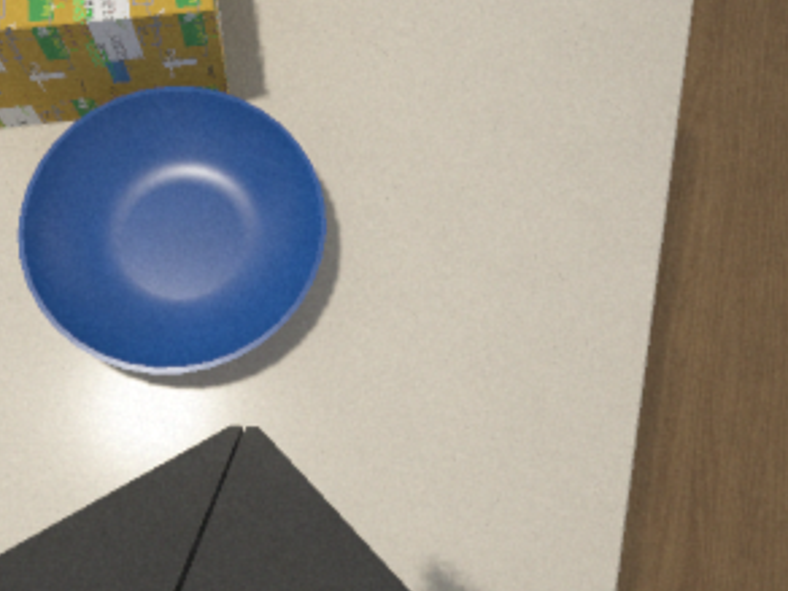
1. Specify the displacement of the fingertips to the bowl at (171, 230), resolved along the gripper's left-right, up-down and forward-back axes.
7.1 cm to the left, then 2.2 cm up, then 28.3 cm forward
2. how far is the surface at (384, 33) in front of gripper along the direction its pointing
34.9 cm
3. What's the distance from the claw tips to the surface at (362, 446)?
25.8 cm
4. Horizontally speaking, is the surface at (384, 33) right of the tool tip? (yes/no)
yes
